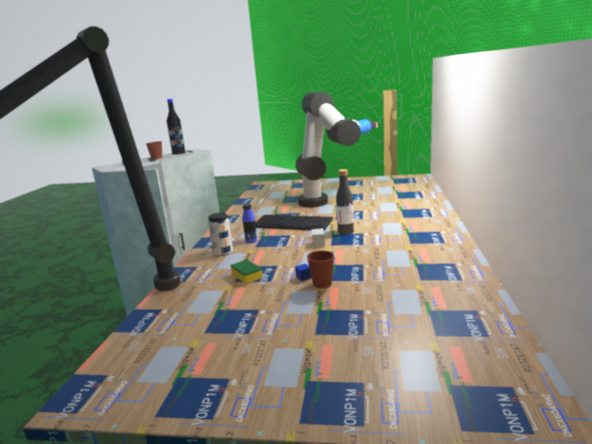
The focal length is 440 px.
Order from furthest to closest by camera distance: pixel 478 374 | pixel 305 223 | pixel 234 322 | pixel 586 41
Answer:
pixel 305 223
pixel 234 322
pixel 478 374
pixel 586 41

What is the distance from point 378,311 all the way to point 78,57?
929 mm

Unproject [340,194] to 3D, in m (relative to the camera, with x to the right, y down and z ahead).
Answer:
(0.158, -0.095, 1.537)

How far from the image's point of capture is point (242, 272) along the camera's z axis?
1.265 m

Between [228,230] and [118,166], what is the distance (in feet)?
3.498

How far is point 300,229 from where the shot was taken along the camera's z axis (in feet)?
5.449

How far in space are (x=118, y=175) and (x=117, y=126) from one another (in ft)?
3.604

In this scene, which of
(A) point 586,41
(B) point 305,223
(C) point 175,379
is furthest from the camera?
(B) point 305,223

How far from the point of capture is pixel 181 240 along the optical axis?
7.967ft

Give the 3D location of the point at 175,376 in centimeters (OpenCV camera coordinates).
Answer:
(-24.7, 31.7, 89.5)

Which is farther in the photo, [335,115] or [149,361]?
[335,115]

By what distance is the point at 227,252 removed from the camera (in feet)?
4.856

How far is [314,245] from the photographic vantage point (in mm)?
1483

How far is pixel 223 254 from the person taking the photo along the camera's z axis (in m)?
1.478

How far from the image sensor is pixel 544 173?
85.3 centimetres

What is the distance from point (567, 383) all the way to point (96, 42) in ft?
3.977

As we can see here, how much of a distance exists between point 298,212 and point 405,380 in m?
1.115

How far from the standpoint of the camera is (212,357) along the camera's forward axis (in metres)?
0.944

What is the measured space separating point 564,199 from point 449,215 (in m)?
0.919

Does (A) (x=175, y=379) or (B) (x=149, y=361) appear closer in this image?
(A) (x=175, y=379)

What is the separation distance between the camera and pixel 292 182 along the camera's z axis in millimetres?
2396

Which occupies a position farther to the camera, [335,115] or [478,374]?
[335,115]

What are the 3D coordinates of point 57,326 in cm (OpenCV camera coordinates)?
(-141.0, 61.8, 257.1)
